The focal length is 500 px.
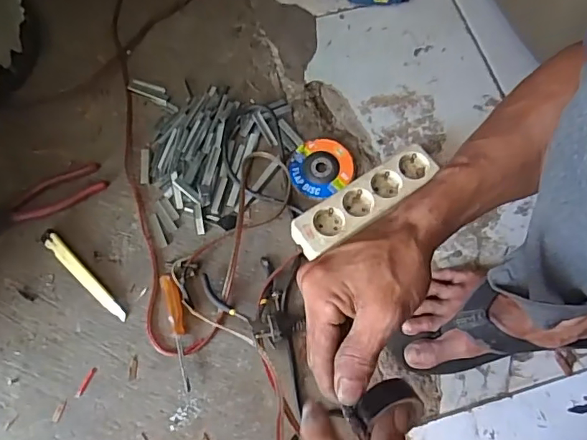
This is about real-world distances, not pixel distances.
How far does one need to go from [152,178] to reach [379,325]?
1.518 ft

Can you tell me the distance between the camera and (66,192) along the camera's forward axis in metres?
0.672

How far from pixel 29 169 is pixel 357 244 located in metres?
0.553

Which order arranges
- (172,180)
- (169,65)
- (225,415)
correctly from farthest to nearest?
(169,65) > (172,180) > (225,415)

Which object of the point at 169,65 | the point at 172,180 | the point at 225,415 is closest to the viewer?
the point at 225,415

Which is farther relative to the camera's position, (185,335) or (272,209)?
(272,209)

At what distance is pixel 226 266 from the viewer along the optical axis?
25.03 inches

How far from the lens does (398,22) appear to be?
0.781 metres

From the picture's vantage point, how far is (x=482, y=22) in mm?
748

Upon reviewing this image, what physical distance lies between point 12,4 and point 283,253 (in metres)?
0.594

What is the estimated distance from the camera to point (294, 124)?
72.3 cm

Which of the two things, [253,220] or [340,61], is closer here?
[253,220]

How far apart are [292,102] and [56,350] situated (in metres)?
0.456

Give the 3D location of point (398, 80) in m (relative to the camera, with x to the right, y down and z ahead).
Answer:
(0.154, -0.201, 0.739)

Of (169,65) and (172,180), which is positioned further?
(169,65)

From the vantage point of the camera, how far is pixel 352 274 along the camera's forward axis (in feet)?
1.022

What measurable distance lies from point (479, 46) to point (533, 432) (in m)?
0.529

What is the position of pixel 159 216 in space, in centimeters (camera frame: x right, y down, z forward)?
(-17.7, -0.3, 65.8)

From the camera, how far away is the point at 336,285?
1.027 ft

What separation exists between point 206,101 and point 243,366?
0.364m

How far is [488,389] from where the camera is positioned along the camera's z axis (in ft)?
1.867

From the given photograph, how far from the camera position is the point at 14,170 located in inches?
27.07

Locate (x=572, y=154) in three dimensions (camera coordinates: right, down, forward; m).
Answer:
(0.147, -0.034, 0.265)
